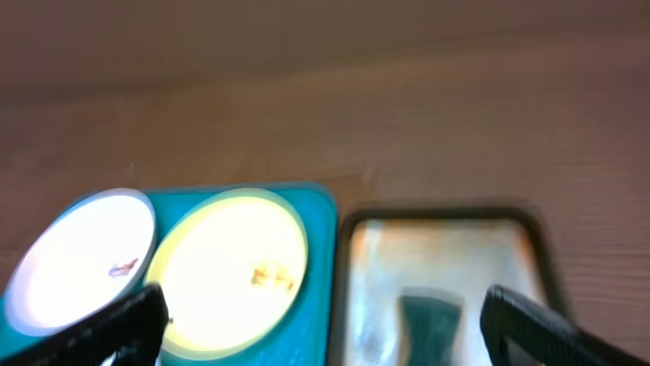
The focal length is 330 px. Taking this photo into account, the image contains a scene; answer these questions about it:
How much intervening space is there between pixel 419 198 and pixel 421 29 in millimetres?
303

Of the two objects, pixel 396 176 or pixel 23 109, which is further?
pixel 23 109

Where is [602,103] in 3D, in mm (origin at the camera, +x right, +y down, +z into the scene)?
(366, -102, 426)

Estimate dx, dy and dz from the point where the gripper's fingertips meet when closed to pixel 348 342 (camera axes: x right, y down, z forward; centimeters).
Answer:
(2.5, 11.1, 20.4)

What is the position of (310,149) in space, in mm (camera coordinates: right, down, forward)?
(-17, -46, 480)

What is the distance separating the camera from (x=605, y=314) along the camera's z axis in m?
0.280

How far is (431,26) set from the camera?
0.525 meters

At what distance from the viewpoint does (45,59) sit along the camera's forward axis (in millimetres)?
668

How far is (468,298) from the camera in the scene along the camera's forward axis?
302 mm

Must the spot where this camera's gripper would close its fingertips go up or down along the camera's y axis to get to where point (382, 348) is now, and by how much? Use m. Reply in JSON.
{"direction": "down", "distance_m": 0.113}

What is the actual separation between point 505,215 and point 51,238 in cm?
57.6

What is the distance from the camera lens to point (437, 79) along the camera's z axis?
52.3cm

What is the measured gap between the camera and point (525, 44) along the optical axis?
53.1 cm

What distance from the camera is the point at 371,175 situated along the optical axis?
428mm

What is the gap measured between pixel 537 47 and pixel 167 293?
642 mm

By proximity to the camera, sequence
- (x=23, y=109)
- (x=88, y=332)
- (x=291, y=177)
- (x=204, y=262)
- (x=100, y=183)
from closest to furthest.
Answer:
(x=88, y=332), (x=204, y=262), (x=291, y=177), (x=100, y=183), (x=23, y=109)

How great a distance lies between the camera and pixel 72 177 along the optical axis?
1.819 ft

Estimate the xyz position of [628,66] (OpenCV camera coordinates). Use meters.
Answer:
(0.428, -0.161, 0.457)

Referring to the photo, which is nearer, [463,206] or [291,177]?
[463,206]

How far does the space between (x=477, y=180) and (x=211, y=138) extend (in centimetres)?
40.5

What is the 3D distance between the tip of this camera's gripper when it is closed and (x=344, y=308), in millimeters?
241

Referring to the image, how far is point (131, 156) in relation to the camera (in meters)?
0.558

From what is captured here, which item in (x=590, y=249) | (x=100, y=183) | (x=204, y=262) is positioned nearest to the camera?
(x=590, y=249)

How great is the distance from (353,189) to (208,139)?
0.891 ft

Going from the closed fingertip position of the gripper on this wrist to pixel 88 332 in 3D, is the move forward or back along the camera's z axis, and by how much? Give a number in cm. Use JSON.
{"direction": "back", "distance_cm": 2.8}

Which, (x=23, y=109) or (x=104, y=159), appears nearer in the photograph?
(x=104, y=159)

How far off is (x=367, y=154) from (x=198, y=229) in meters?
0.242
